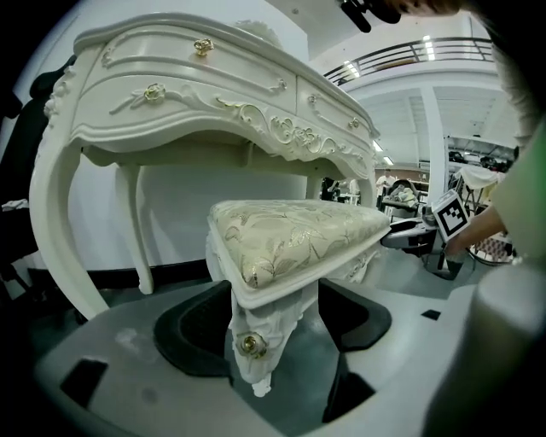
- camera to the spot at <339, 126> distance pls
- 290mm.
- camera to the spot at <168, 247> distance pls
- 478mm.
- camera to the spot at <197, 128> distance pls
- 146mm.
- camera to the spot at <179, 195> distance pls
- 468mm.
